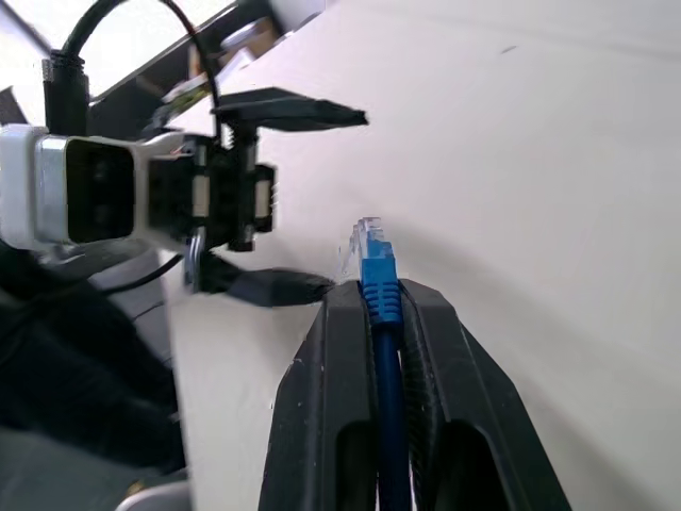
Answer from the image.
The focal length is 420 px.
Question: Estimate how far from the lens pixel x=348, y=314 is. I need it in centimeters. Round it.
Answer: 8

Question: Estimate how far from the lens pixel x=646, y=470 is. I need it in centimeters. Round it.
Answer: 14

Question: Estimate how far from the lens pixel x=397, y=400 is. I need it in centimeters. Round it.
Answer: 7

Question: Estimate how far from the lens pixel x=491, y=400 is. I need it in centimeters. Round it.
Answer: 6

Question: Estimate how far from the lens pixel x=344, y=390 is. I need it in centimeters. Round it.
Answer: 6

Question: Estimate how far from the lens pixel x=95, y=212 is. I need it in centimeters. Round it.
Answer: 17

